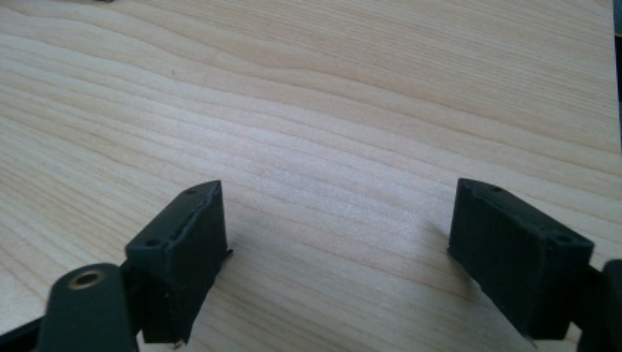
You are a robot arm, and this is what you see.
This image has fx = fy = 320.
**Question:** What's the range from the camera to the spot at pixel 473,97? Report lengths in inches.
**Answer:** 5.9

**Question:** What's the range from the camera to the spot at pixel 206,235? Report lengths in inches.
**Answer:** 3.2

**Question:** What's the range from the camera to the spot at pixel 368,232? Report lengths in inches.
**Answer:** 4.8

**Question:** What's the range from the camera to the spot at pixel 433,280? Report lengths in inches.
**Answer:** 4.5

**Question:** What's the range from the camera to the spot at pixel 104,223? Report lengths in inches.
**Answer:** 5.0

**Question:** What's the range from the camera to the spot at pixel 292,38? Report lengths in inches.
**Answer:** 6.8

